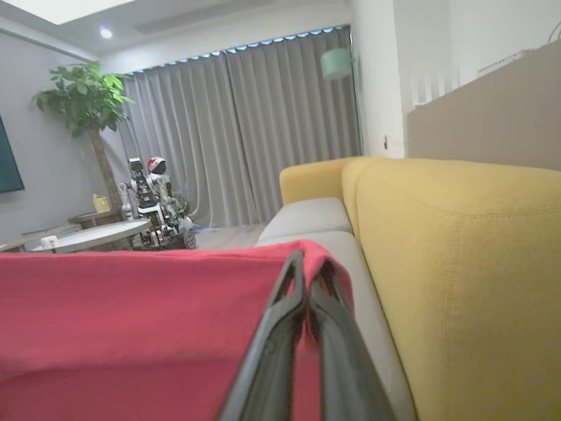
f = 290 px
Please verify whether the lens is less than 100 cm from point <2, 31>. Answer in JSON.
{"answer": false}
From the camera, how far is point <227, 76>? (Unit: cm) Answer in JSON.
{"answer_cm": 311.4}
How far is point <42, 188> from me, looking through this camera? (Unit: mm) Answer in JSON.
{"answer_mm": 2472}
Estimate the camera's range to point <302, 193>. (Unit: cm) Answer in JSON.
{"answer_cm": 245.3}
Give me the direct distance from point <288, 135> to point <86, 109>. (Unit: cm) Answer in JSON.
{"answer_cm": 190.6}
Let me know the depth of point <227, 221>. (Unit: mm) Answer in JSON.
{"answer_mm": 3452}
